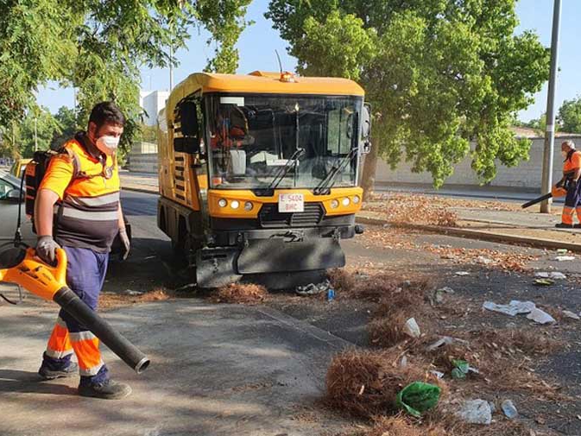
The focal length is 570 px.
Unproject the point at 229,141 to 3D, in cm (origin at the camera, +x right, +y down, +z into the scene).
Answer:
(-74, -92, 683)

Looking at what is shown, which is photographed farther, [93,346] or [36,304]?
[36,304]

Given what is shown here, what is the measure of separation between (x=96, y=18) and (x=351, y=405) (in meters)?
7.39

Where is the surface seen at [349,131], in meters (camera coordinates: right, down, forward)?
(0.75, -1.11, 7.26)

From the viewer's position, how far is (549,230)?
12.1 meters

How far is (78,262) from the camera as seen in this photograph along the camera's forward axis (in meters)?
3.79

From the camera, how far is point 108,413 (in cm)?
364

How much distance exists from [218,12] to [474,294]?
7312 mm

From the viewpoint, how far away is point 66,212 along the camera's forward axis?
3.75m

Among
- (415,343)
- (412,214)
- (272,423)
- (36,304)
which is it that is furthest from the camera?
(412,214)

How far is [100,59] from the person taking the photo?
960 centimetres

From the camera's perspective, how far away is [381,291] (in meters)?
6.67

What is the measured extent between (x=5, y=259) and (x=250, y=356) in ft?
6.75

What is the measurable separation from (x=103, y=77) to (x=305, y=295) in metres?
5.37

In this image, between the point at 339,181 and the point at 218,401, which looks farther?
the point at 339,181

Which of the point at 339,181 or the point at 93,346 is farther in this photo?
the point at 339,181

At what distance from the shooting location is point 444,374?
14.1 feet

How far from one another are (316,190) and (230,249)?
1278 mm

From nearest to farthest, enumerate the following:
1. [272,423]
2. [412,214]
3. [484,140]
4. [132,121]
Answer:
[272,423]
[132,121]
[412,214]
[484,140]

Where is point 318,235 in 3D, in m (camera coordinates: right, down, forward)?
(0.36, 0.22, 7.12)

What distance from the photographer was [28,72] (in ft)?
23.5

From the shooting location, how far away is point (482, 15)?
17.2m

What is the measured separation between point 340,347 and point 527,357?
1568 mm
